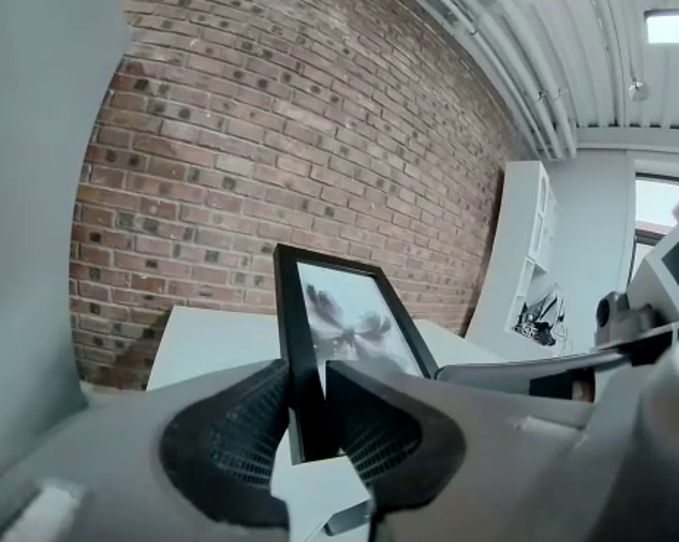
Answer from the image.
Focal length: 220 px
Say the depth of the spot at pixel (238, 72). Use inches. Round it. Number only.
19
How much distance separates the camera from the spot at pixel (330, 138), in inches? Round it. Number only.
28
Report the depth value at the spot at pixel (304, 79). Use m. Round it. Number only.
0.59
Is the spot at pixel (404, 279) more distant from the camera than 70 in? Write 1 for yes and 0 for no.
0
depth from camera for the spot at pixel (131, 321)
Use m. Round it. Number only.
0.51
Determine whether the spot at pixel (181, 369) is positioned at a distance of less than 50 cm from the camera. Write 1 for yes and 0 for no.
1
